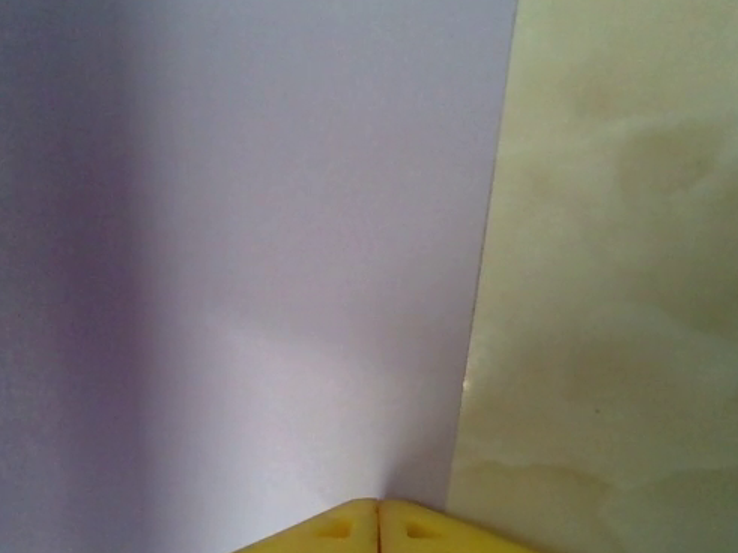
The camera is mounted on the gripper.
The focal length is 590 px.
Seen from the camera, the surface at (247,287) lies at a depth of 10.3 cm.
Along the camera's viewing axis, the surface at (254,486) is 11.4 cm out.
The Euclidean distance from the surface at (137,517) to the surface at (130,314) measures 5.2 cm.
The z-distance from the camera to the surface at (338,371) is 9.3 cm.
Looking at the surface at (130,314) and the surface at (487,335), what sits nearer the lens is the surface at (487,335).
